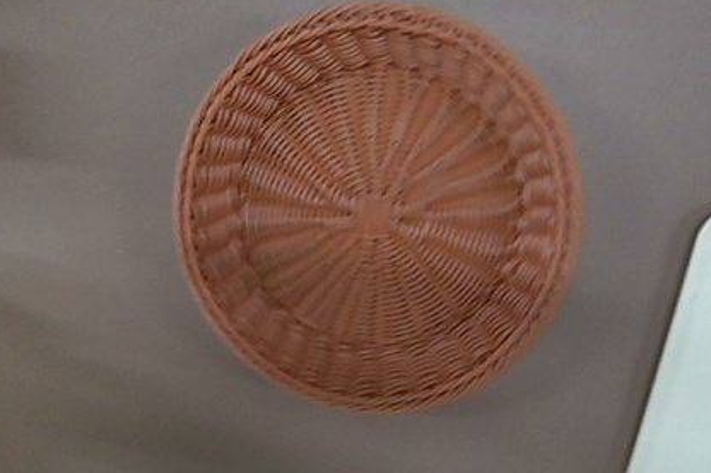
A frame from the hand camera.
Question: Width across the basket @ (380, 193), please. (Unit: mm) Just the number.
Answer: 292

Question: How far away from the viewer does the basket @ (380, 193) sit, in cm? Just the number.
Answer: 51.3

